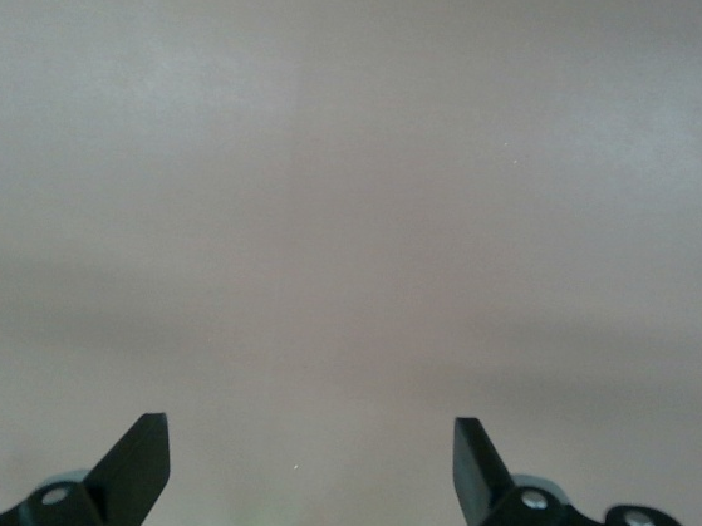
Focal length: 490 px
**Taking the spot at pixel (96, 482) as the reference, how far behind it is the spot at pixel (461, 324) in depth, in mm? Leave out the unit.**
493

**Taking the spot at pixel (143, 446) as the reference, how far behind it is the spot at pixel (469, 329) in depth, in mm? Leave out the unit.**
475

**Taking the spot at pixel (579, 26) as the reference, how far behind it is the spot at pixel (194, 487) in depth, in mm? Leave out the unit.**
130

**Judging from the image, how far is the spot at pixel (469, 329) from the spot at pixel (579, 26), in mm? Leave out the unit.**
373

